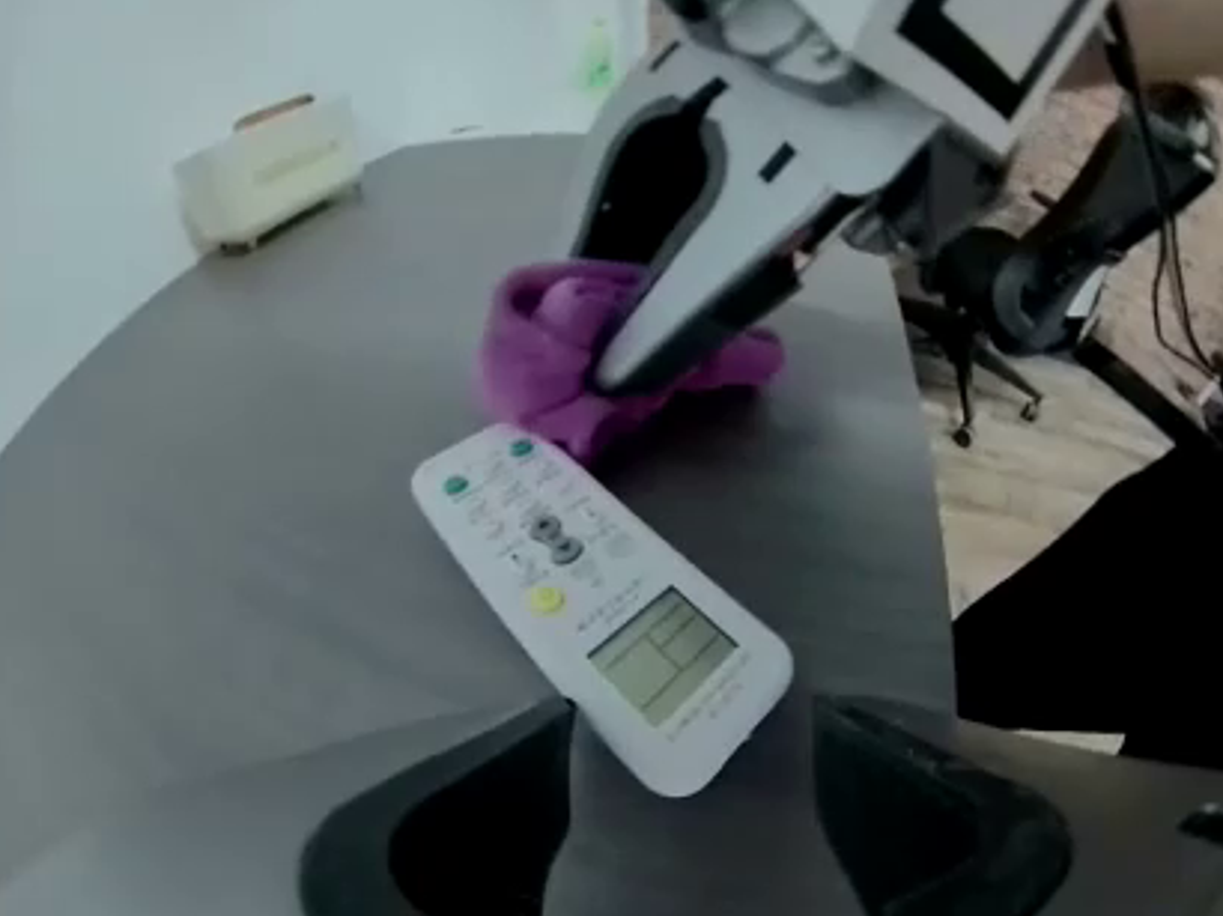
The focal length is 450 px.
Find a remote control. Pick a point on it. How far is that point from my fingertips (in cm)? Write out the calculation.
Where the fingertips would meet: at (712, 693), depth: about 11.0 cm
Remote control: at (601, 601), depth: about 11.5 cm
Forward = object depth - fingertip depth = 11.5 - 11.0 = 0.5 cm
Right of the fingertips: about -2.9 cm
Down from the fingertips: about -2.3 cm
Straight-line distance = sqrt(forward^2 + right^2 + down^2) = sqrt(0.5^2 + (-2.9)^2 + (-2.3)^2) = 3.7 cm
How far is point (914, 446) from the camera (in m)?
0.182
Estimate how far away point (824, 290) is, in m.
0.267
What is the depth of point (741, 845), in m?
0.095
